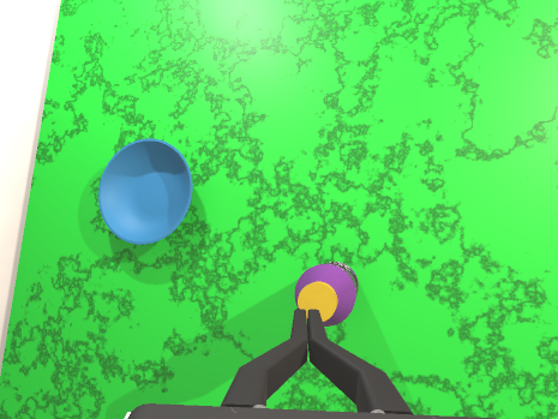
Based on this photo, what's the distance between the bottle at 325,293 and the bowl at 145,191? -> 33.4 centimeters
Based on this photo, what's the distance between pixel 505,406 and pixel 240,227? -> 35.7 centimeters
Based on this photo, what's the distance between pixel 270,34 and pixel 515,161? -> 34.5 centimeters
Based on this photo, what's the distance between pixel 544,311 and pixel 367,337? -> 18.6 centimeters
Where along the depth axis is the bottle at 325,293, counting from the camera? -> 26.5 centimeters
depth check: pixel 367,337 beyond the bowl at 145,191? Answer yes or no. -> No
